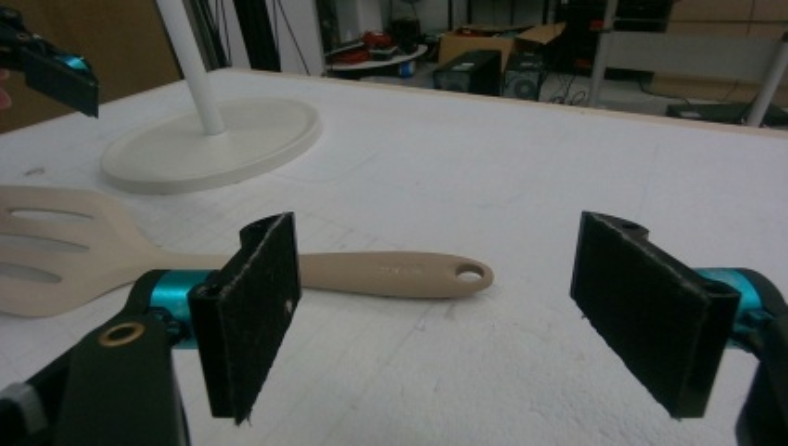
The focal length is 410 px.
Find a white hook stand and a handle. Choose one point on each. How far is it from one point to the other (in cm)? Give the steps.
White hook stand: pixel (212, 147), depth ≈ 37.0 cm
Handle: pixel (389, 274), depth ≈ 20.1 cm
Offset across the image ≈ 18.9 cm
Depth offset = 37.0 − 20.1 = 16.9 cm
Total distance = √(offset across the image² + depth offset²) = √(18.9² + 16.9²) = 25.4 cm
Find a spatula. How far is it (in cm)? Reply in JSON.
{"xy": [77, 253], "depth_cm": 23.0}
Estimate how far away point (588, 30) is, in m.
2.39
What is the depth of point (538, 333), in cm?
18.2
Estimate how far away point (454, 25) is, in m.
3.23
